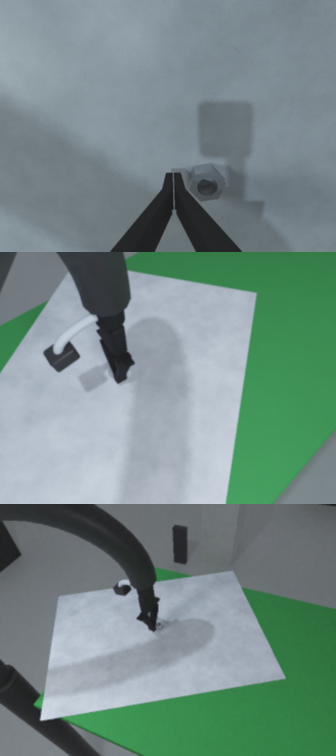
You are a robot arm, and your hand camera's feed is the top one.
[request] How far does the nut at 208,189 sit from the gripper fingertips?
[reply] around 3.4 cm
